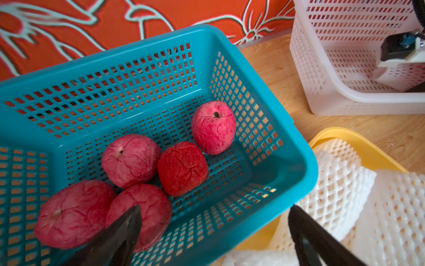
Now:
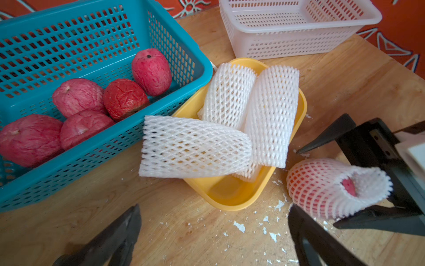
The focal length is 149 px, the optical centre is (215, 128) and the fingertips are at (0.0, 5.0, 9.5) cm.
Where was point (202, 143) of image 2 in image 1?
out of view
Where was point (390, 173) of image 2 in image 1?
out of view
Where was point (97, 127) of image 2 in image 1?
[151, 223]
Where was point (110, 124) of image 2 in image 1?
[166, 216]
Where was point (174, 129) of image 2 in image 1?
out of view
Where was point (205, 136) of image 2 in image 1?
out of view
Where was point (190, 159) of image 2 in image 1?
out of view
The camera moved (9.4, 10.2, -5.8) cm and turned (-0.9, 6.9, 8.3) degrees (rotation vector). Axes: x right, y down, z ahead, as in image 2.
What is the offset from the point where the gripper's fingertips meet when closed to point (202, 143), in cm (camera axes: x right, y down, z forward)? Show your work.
Match in image 1: out of view, so can't triangulate
Estimated depth ≈ 17.6 cm
Right of the camera = (x - centre x) * depth / focal length = (202 - 215) * 17.6 / 149 = -1.5 cm
Down from the camera = (y - centre y) * depth / focal length = (143 - 128) * 17.6 / 149 = 1.8 cm
Offset = (right, down, depth) - fingertips = (-1.5, 1.8, 17.6) - (0.0, 5.0, 9.5) = (-1.5, -3.2, 8.1) cm
Between the fingers? no
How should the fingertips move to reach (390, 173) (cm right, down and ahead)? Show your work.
Match in image 1: out of view, so can't triangulate
Estimated depth ≈ 18.8 cm
Right of the camera ≈ 22.2 cm
Down from the camera ≈ 5.4 cm
Offset = (right, down, depth) - fingertips = (22.2, 5.4, 18.8) - (0.0, 5.0, 9.5) = (22.2, 0.4, 9.3) cm
Between the fingers? no
